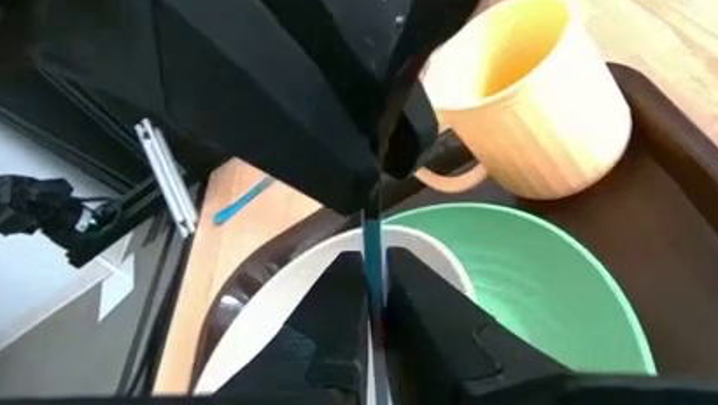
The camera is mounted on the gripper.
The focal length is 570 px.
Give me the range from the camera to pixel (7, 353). Approx. 3.425 m
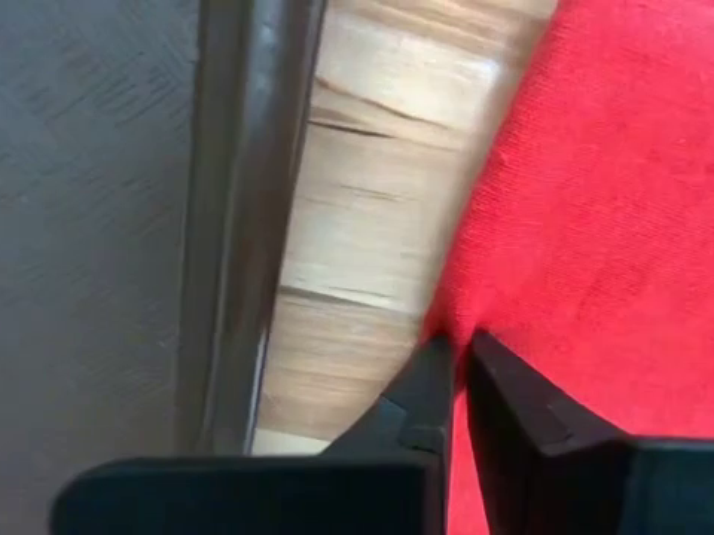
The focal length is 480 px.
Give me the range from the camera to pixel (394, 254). Approx. 0.102 m
